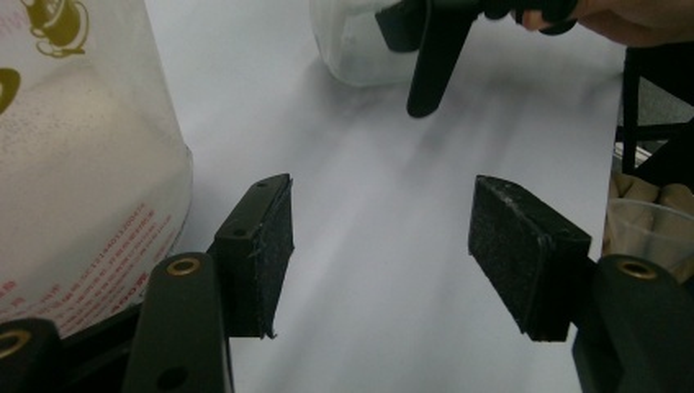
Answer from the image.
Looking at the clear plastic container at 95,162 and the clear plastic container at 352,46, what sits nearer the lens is the clear plastic container at 95,162.
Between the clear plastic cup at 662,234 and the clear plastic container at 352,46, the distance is 26 cm.
